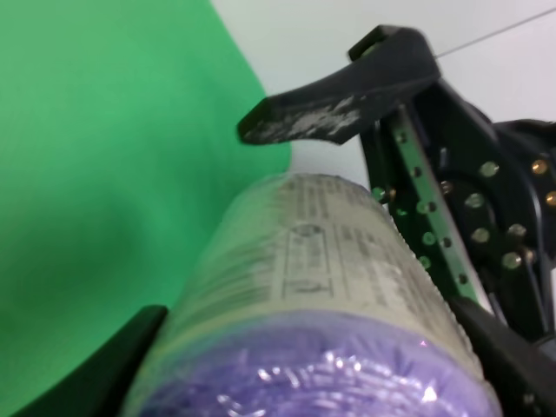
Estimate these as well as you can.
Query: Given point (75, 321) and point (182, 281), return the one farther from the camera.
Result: Point (182, 281) is the more distant one.
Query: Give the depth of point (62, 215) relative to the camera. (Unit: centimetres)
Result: It's 38.6 cm away.
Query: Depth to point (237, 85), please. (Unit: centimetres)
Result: Point (237, 85) sits about 57.7 cm away.
